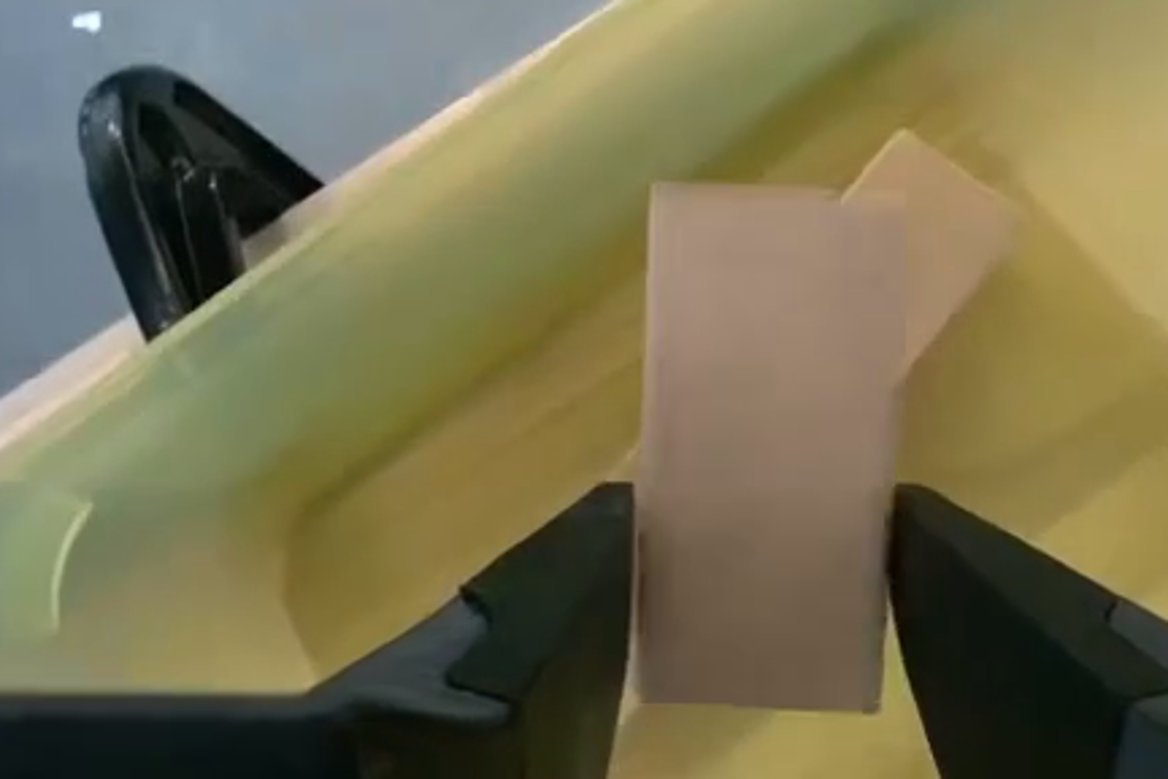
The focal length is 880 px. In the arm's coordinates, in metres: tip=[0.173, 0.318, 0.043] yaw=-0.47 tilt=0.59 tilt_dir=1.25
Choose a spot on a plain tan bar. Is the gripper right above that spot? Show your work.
Plain tan bar: pixel (755, 477)
Going straight down, the gripper lands at: (776, 528)
Gap right in the picture ≈ -0.003 m
Gap up in the picture ≈ 0.005 m
Picture right, in the arm's axes = (cos(yaw), sin(yaw)) = (cos(-0.47), sin(-0.47)) = (0.892, -0.453)
Picture up, in the arm's axes = (-sin(yaw), cos(yaw)) = (0.453, 0.892)
Move = gap right × picture right + gap up × picture up = -0.003 × (0.892, -0.453) + 0.005 × (0.453, 0.892) = (0.000, 0.006) m
Goal = tip + move = (0.173, 0.318) + (0.000, 0.006) = (0.173, 0.324) m
Length of the move = √(0.000² + 0.006²) = 0.006 m
Lined up (within 0.02 m)? 0.006 < 0.02, so yes
